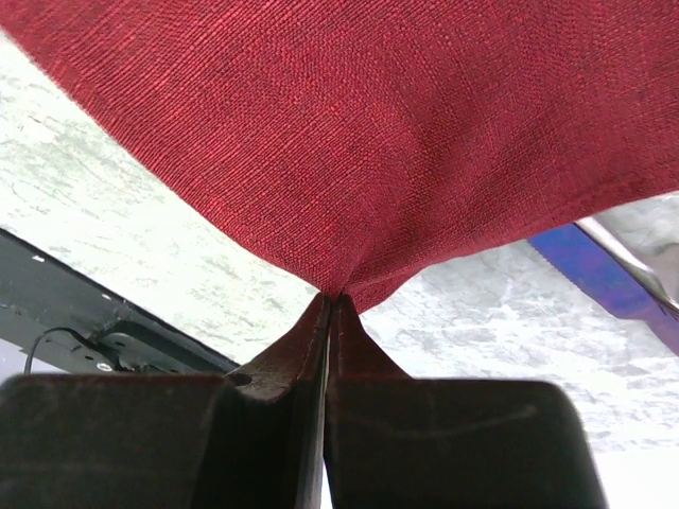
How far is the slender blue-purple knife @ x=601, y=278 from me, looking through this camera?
Around 17.5 cm.
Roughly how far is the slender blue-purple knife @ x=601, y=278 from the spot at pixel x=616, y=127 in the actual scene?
Around 7.6 cm.
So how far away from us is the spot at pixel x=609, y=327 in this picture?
Around 20.7 cm.
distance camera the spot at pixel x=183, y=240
Around 18.8 cm.
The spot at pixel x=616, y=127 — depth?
Around 12.3 cm.
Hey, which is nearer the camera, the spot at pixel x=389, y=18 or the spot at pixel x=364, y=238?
The spot at pixel x=389, y=18.
